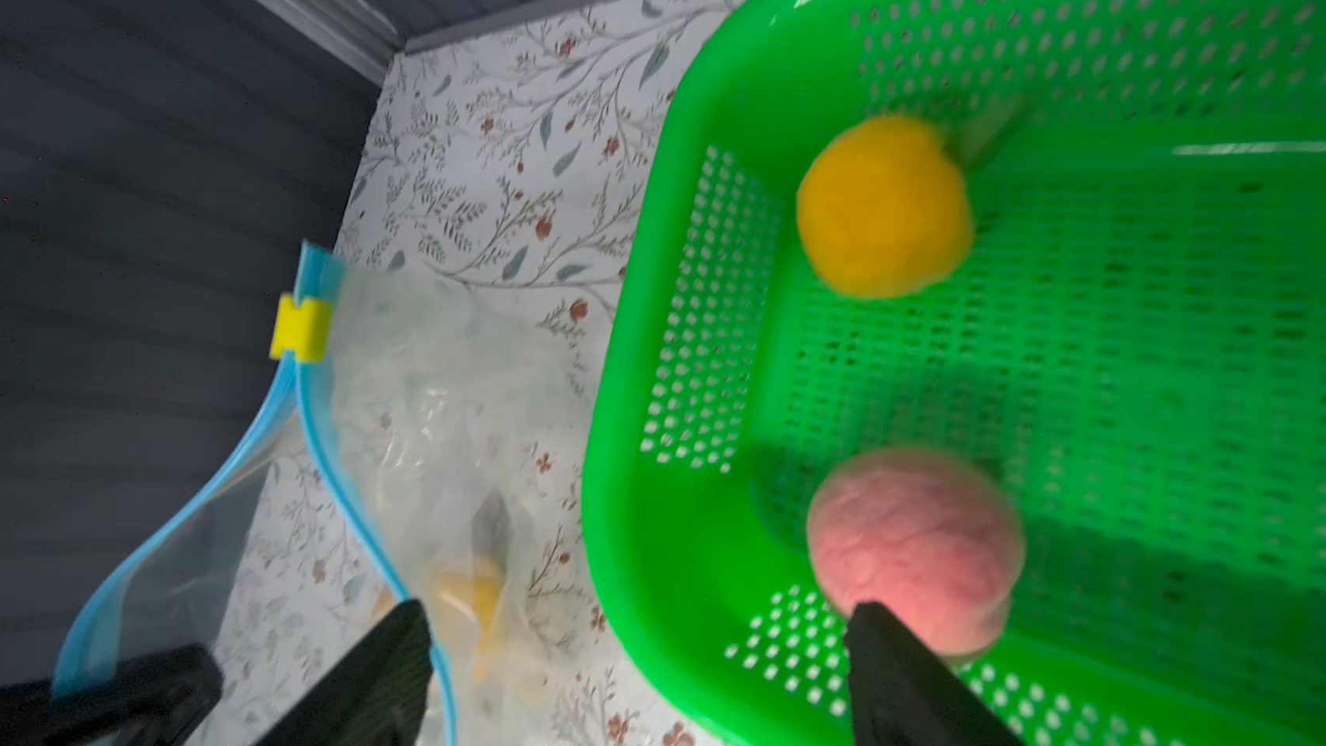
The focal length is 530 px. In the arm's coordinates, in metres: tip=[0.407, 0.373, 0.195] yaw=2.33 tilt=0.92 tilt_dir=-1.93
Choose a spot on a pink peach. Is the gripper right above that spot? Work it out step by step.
Pink peach: pixel (916, 553)
Where the gripper would land: (812, 577)
Gap right in the picture ~ 0.037 m
Gap up in the picture ~ 0.009 m
Picture right, in the arm's axes = (cos(yaw), sin(yaw)) = (cos(2.33), sin(2.33)) = (-0.688, 0.725)
Picture up, in the arm's axes = (-sin(yaw), cos(yaw)) = (-0.725, -0.688)
Move = gap right * picture right + gap up * picture up = 0.037 * (-0.688, 0.725) + 0.009 * (-0.725, -0.688) = (-0.032, 0.021) m
New position = tip + move = (0.407, 0.373) + (-0.032, 0.021) = (0.375, 0.394) m
Length of the move = sqrt((-0.032)**2 + 0.021**2) = 0.038 m
Lined up (within 0.02 m)? 0.038 >= 0.02, so no
